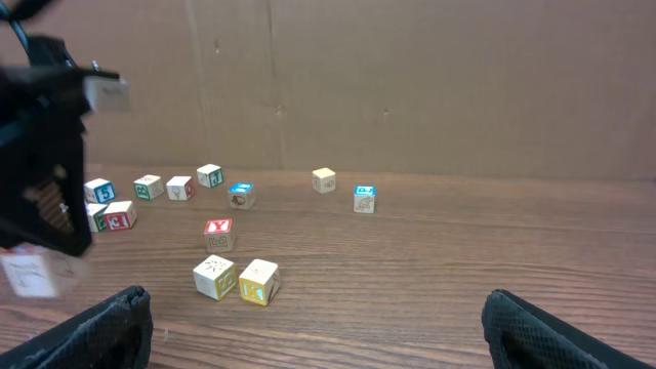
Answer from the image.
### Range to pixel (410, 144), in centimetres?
60.1cm

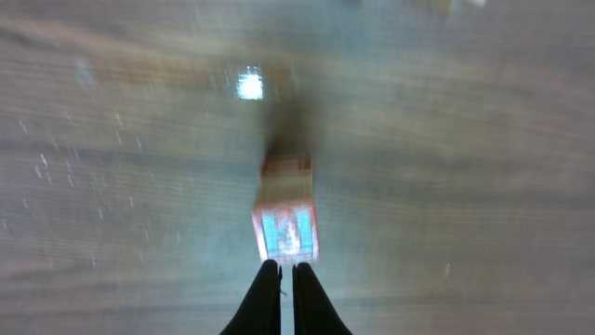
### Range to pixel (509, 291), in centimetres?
22.7cm

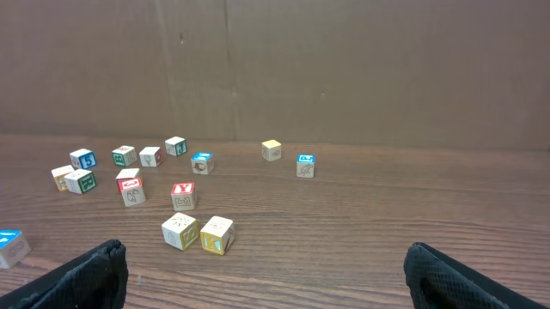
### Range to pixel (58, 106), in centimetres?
69.7cm

